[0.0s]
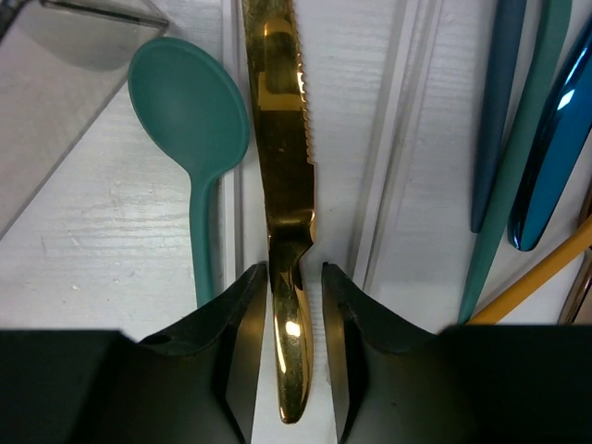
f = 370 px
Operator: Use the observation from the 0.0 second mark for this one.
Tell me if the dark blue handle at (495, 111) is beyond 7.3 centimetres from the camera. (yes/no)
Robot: Yes.
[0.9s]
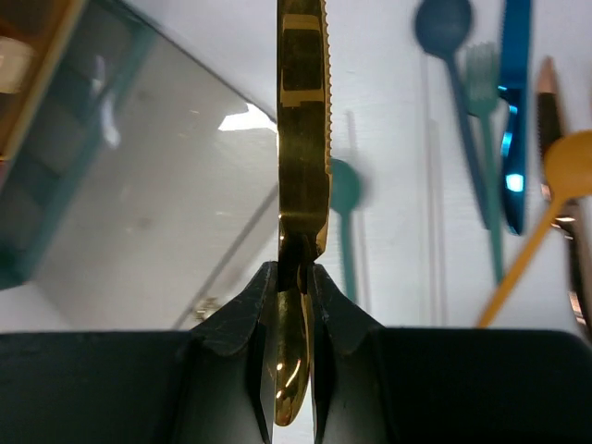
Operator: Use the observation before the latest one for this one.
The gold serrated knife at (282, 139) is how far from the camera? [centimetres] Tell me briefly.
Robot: Around 12.4 centimetres.
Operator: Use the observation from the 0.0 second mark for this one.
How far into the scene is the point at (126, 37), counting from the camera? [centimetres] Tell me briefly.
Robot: About 11.5 centimetres from the camera.
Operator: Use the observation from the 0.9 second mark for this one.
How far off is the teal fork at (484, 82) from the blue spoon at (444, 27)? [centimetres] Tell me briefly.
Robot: Straight line: 4.9 centimetres.
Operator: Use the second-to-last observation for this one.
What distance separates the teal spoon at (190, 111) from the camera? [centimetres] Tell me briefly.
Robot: About 10.9 centimetres from the camera.
